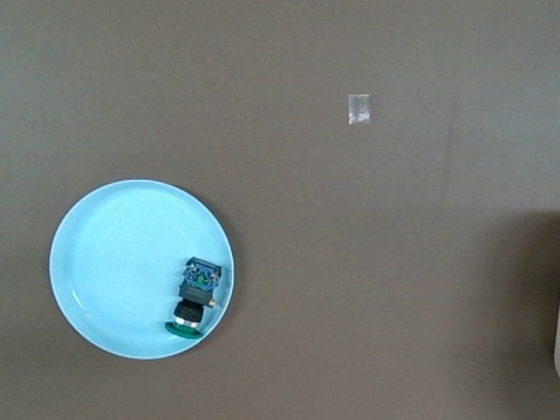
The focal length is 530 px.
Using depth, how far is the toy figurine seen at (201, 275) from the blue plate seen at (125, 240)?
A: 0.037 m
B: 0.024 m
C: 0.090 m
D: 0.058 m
C: 0.090 m
